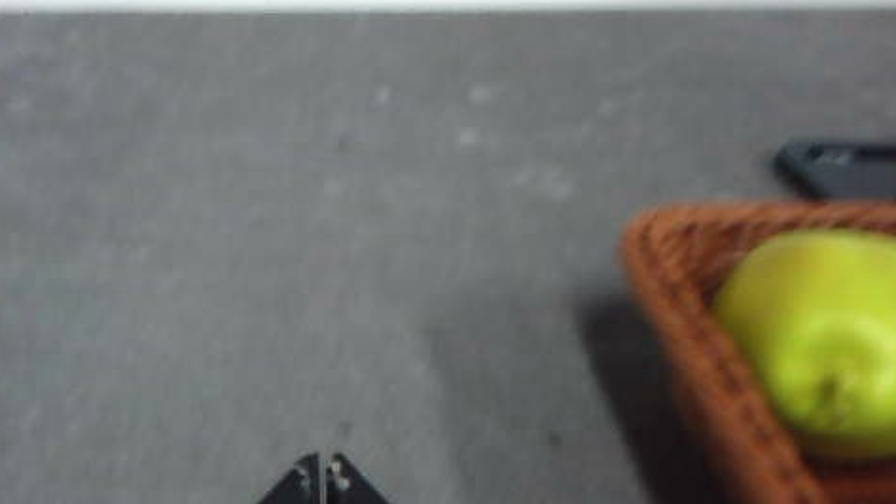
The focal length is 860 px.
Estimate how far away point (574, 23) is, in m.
0.69
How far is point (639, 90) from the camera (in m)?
0.58
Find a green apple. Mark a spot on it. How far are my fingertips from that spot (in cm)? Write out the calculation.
Where the fingertips would meet: at (322, 483), depth ≈ 13.3 cm
Green apple: at (815, 307), depth ≈ 23.9 cm
Forward = object depth - fingertip depth = 23.9 - 13.3 = 10.6 cm
Right of the fingertips ≈ 13.6 cm
Down from the fingertips ≈ -2.8 cm
Distance = √(forward² + right² + down²) = √(10.6² + 13.6² + (-2.8)²) = 17.5 cm
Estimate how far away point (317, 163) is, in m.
0.49
